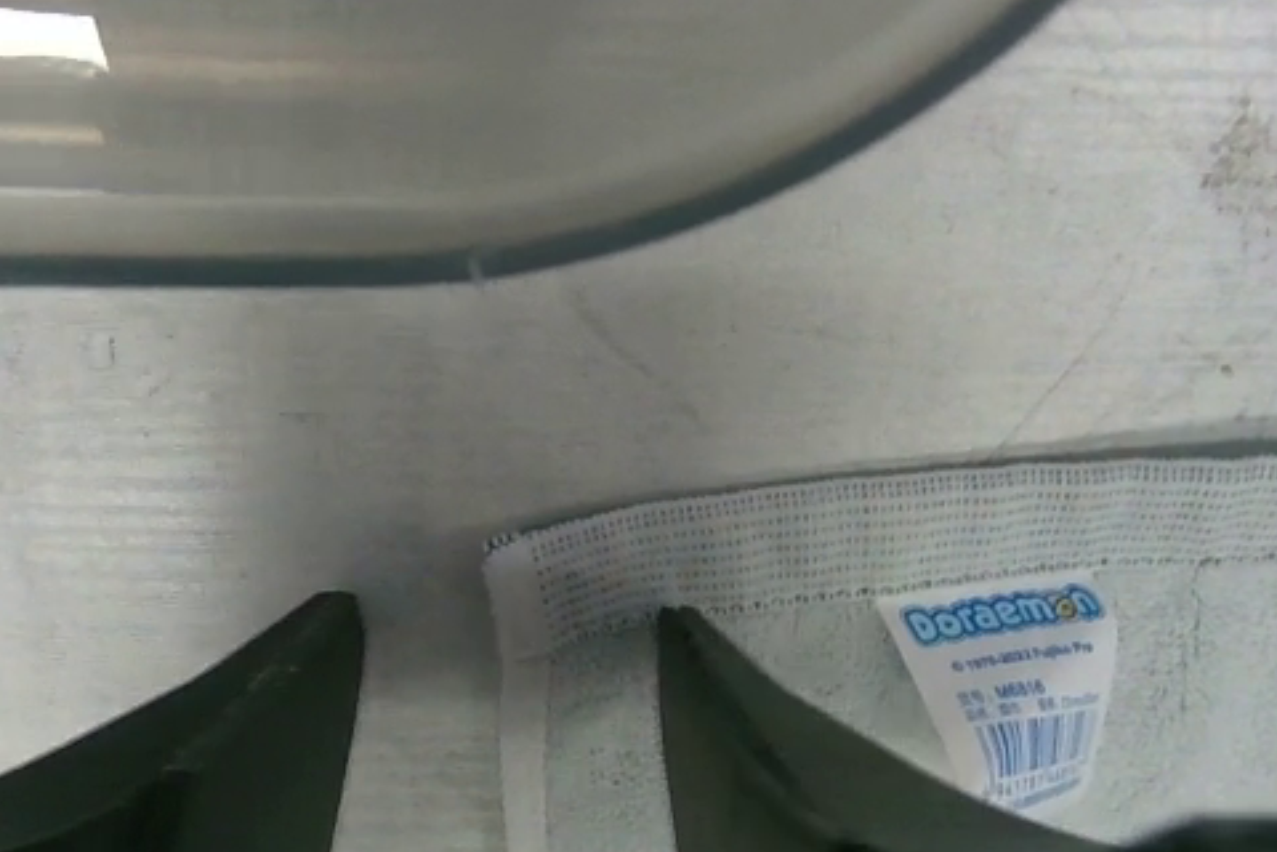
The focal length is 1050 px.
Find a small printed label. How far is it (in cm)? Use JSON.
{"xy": [998, 693], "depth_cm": 16.3}
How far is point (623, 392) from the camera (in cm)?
14.3
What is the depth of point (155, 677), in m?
0.15
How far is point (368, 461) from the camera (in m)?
0.14
